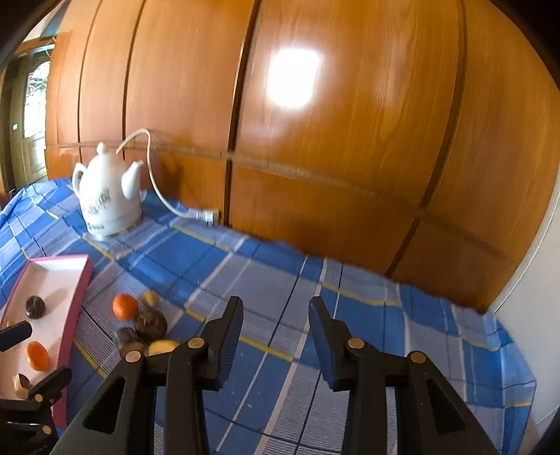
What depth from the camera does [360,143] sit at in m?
0.314

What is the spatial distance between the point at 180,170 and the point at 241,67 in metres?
0.271

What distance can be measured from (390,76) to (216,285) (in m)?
0.451

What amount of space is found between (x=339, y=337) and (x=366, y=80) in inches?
14.55

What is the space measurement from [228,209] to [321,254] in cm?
22.9

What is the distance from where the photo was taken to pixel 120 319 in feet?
0.734

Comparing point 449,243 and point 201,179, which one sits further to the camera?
point 201,179

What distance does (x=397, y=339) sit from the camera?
281 mm

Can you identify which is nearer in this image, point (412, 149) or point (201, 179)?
point (412, 149)

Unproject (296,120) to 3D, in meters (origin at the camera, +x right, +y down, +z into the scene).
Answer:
(0.036, -0.214, 0.326)

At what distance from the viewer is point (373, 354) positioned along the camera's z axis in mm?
67

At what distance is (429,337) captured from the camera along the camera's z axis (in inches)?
11.63

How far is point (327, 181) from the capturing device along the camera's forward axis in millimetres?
370

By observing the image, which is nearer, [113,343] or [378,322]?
[113,343]

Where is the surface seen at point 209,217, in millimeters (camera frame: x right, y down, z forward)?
(-145, -60, 455)

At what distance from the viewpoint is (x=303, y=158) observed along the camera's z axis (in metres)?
0.360

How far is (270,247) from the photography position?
42.9cm

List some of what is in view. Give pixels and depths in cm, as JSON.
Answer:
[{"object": "yellow fruit", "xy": [163, 347], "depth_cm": 20.5}, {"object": "white kettle", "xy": [107, 196], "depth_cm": 31.8}, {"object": "dark brown fruit", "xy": [151, 324], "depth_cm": 22.5}]
